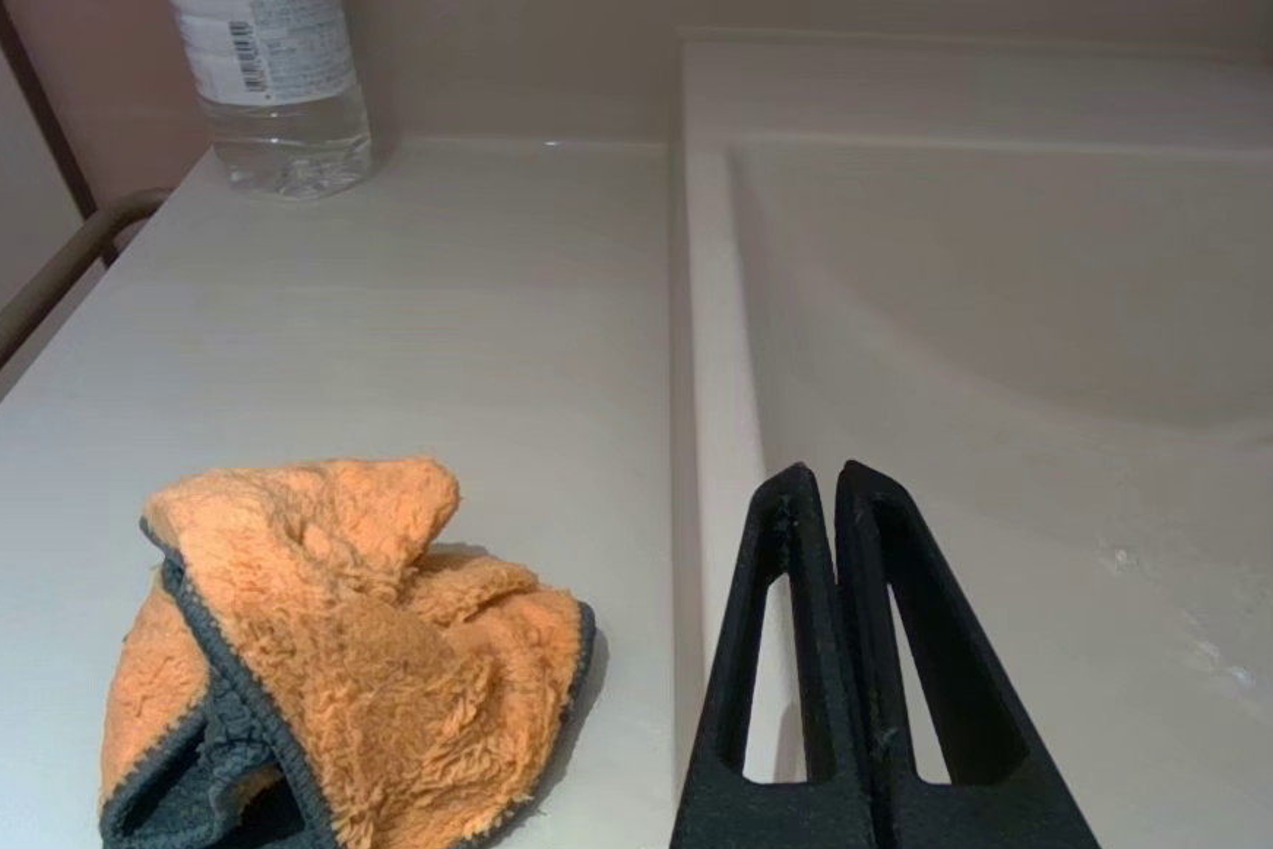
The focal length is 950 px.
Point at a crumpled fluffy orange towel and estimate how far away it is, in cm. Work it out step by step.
Location: (361, 659)
Opposite edges: (108, 699), (541, 785)
Size in the image = √((541 − 108)² + (785 − 699)²) = 441 px
True size ≈ 8.7 cm
Depth = focal length × true size ÷ size in the image = 950 × 8.7 ÷ 441 = 18.7 cm
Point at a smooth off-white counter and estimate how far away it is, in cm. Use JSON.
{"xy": [420, 336], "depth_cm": 35.7}
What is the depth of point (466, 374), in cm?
34.0
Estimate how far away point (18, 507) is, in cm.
27.5
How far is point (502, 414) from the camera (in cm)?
32.5
